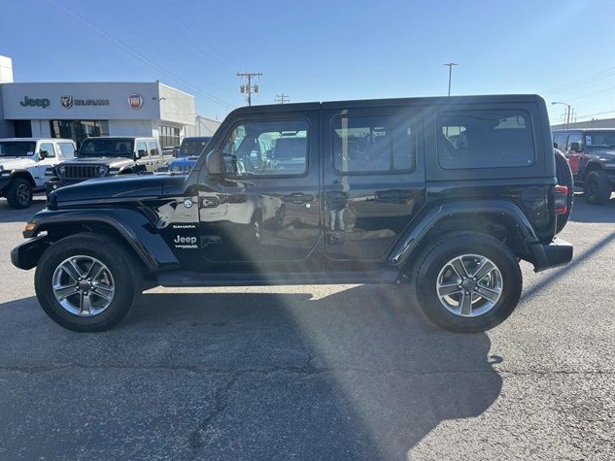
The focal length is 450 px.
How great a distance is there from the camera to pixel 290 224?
4003 mm

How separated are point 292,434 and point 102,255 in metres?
2.38

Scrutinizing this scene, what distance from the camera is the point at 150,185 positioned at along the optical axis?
4042 millimetres

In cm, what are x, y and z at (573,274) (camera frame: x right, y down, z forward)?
(341, 56, 578)

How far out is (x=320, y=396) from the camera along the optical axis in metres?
3.00

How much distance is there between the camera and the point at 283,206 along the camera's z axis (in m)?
3.97

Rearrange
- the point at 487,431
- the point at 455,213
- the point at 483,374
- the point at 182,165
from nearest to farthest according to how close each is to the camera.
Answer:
the point at 487,431
the point at 483,374
the point at 455,213
the point at 182,165

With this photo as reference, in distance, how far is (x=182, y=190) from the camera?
13.1 feet

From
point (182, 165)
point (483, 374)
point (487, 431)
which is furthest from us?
point (182, 165)

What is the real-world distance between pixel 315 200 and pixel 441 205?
3.61ft

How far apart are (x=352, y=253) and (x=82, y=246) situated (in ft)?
7.86

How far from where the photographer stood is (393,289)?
5.22 metres

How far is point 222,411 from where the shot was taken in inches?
113

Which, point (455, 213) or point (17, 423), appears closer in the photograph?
point (17, 423)

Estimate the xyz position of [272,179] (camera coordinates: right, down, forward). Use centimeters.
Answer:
(-31, -46, 398)

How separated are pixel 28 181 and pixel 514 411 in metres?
13.5

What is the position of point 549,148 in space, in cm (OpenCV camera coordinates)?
(210, -71, 390)

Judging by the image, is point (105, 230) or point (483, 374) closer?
point (483, 374)

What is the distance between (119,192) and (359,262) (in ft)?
7.44

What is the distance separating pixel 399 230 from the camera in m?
4.01

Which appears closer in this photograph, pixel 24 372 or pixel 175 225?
pixel 24 372

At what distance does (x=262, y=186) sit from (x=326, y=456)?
2285 millimetres

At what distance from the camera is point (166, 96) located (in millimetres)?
35108
